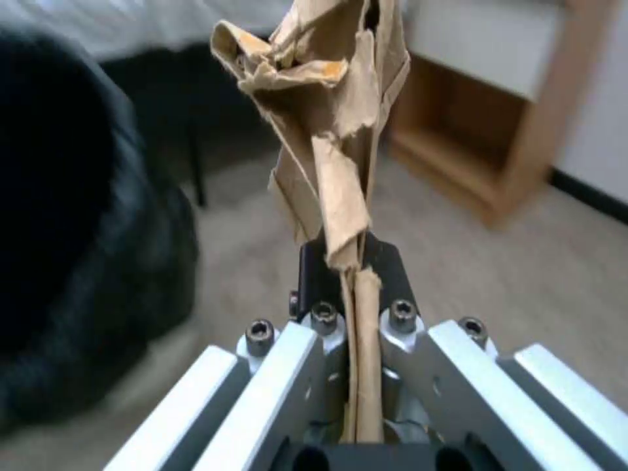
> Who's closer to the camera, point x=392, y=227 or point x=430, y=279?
Point x=430, y=279
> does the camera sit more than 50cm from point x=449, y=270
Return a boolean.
True
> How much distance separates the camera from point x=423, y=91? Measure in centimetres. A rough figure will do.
Approx. 108cm
